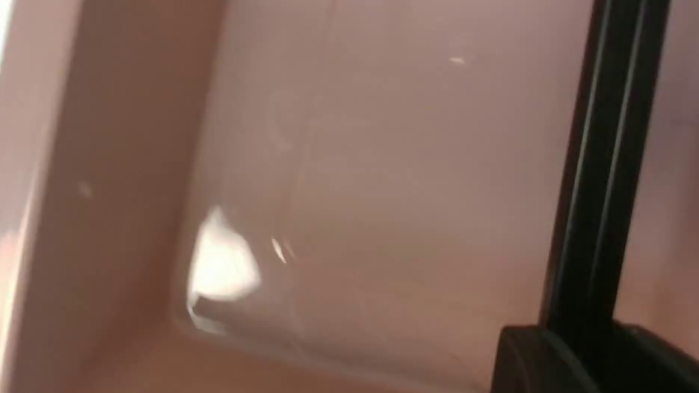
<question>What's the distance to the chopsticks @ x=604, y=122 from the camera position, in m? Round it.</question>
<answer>0.11m</answer>
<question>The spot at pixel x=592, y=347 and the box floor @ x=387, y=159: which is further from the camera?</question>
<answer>the box floor @ x=387, y=159</answer>
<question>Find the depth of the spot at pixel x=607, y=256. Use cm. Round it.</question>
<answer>11cm</answer>
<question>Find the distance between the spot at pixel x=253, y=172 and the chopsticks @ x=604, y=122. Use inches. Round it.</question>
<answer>6in</answer>
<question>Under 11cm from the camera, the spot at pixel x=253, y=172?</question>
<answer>nope</answer>
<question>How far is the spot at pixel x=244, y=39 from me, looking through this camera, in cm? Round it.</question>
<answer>24cm</answer>
